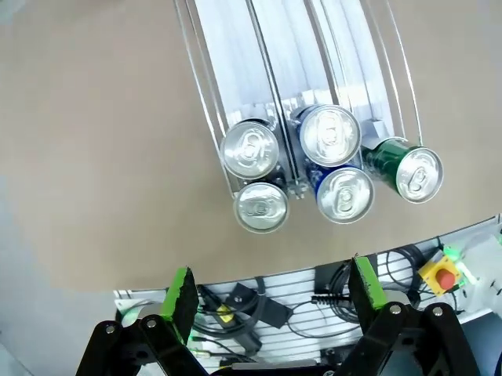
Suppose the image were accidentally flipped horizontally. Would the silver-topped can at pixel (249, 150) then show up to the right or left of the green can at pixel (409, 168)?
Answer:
right
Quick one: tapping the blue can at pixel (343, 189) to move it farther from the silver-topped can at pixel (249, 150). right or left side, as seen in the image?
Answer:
left
